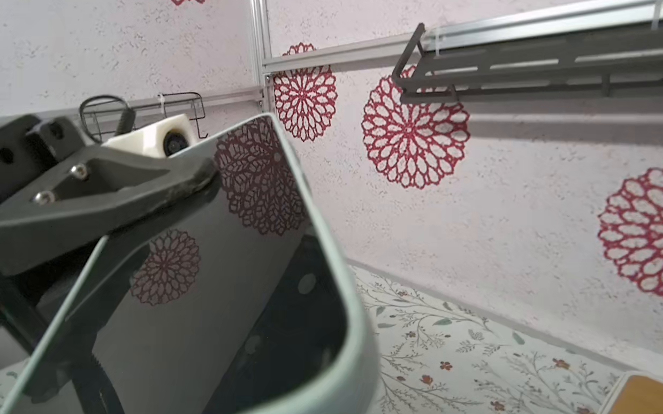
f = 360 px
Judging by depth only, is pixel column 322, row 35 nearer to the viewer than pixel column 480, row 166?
no
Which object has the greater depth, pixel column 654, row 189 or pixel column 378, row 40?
pixel column 378, row 40
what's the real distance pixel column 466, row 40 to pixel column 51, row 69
26.8 inches
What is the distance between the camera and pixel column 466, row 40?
22.0 inches
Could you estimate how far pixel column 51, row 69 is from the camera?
21.5 inches
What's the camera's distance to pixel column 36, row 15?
20.3 inches
